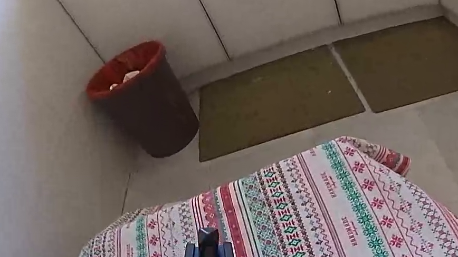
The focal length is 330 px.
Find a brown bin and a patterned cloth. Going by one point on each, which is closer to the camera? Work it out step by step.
Brown bin: pixel (149, 106), depth ≈ 88.0 cm
Patterned cloth: pixel (353, 251), depth ≈ 34.7 cm
Comparison: 34.7 < 88.0
Answer: patterned cloth
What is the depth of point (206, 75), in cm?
112.4
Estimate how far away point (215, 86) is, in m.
1.15
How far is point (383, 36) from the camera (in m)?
0.94
